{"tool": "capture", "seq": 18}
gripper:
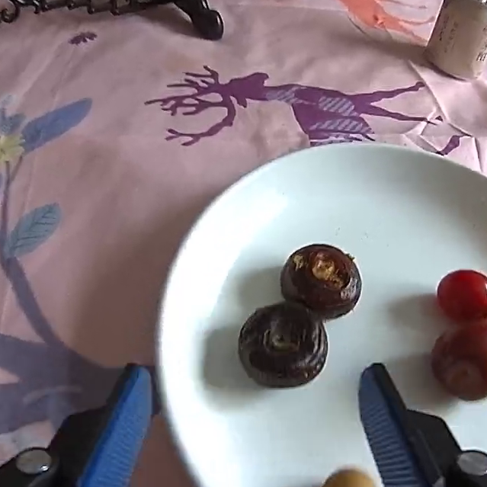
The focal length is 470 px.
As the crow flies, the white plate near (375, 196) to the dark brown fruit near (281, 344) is 124 mm.
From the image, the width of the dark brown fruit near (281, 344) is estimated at 40 mm.
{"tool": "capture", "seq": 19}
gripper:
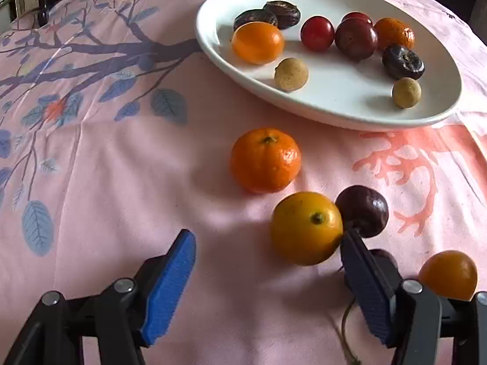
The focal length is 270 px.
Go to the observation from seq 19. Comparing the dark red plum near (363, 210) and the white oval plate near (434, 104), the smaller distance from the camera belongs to the dark red plum.
